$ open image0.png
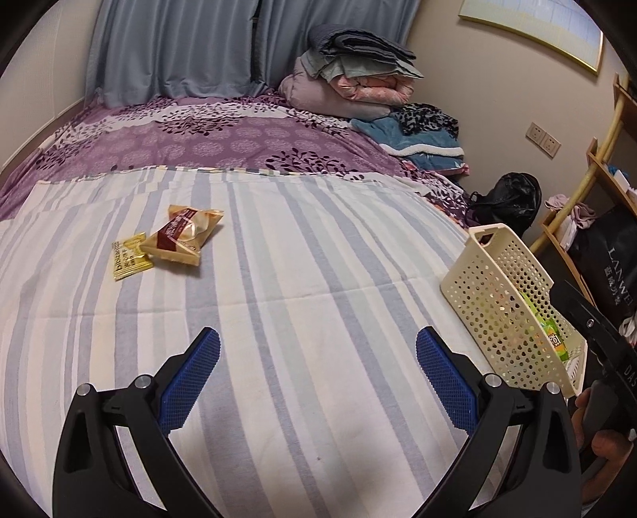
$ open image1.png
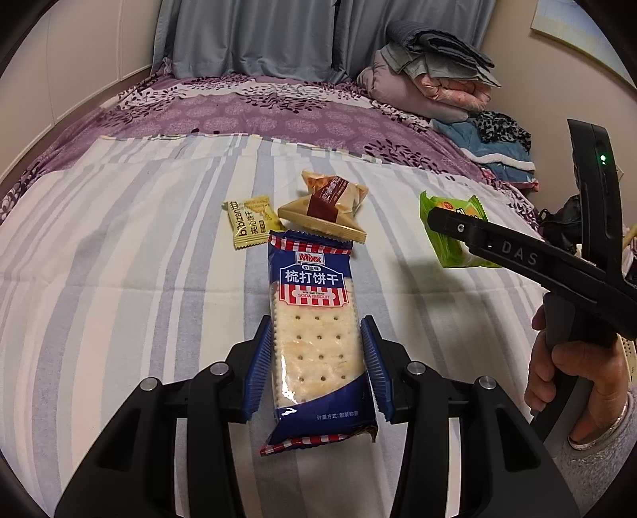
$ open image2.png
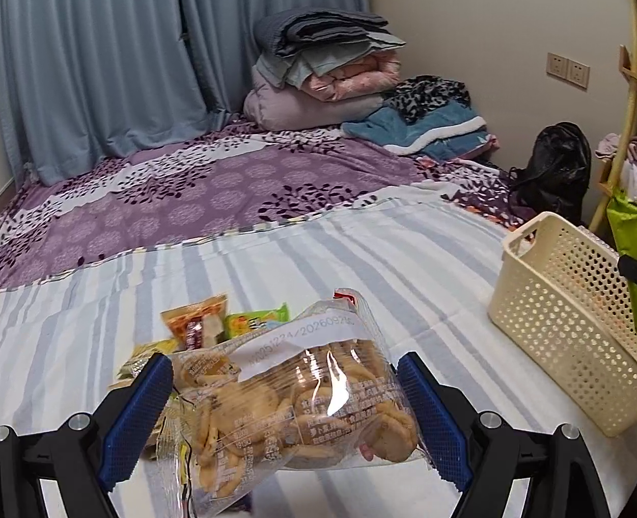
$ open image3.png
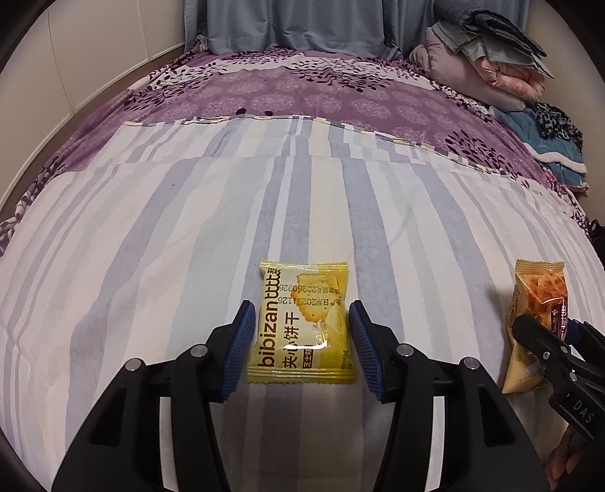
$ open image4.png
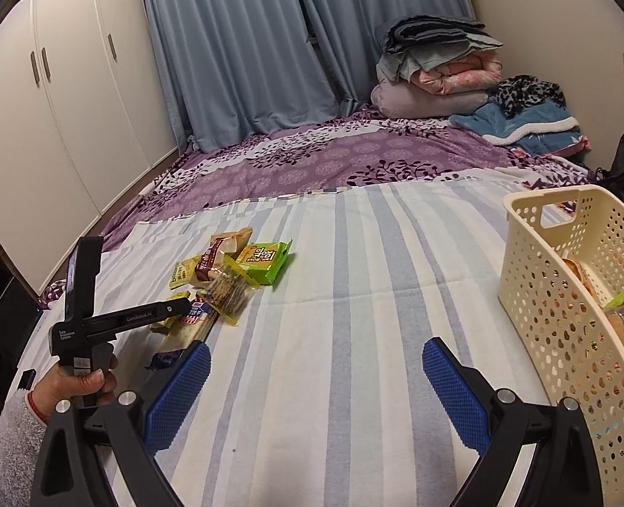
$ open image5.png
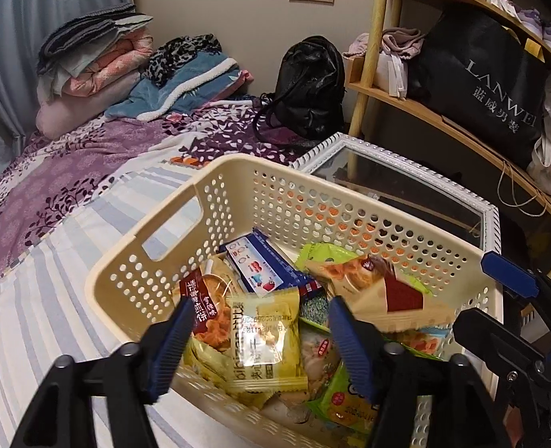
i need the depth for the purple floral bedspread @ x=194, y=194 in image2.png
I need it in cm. Somewhere near 82.0 centimeters.
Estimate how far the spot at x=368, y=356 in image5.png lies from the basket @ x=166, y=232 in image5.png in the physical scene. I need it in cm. Roughly 29.3 centimeters in a straight line.
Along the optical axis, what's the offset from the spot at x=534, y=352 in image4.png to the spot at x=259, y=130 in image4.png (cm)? That's about 121.1 centimeters.
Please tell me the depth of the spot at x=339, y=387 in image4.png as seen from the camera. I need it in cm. Around 19.8 centimeters.
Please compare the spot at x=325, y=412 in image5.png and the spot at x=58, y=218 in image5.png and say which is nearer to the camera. The spot at x=325, y=412 in image5.png is closer.
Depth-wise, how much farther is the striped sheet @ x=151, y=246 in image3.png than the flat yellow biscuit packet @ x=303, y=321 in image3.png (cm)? Something like 4.4 centimeters.
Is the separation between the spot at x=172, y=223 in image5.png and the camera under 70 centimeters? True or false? True.
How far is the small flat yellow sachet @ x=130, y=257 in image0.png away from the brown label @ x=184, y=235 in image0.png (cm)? They're about 8.1 centimeters apart.
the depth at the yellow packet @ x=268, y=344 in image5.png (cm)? It's 14.2 centimeters away.
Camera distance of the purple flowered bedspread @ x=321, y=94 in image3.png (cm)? Close to 46.7 centimeters.
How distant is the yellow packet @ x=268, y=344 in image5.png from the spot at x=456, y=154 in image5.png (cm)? I'd say 81.5 centimeters.
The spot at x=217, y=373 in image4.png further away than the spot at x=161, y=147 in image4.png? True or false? False.
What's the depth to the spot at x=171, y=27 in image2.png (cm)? 90.6 centimeters or so.
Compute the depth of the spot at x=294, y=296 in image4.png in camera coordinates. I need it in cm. Estimated at 29.9 centimeters.
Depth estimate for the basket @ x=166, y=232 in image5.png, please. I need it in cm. That's 30.2 centimeters.
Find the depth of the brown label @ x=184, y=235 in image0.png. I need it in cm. Roughly 24.5 centimeters.
